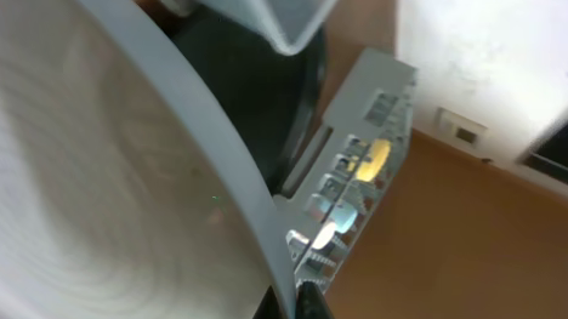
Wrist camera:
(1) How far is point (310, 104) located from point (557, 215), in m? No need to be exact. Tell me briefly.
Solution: Estimated: 0.86 m.
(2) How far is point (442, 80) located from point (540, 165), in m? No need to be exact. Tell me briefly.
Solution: Estimated: 0.35 m.
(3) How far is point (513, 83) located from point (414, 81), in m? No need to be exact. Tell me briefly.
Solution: Estimated: 0.23 m.
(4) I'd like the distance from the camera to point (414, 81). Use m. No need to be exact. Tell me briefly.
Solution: About 0.69 m from the camera.
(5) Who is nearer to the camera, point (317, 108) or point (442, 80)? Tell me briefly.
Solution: Point (317, 108) is in front.
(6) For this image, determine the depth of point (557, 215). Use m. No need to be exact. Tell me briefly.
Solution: Approximately 1.03 m.
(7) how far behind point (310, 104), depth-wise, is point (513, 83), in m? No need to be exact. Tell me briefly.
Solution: by 0.17 m
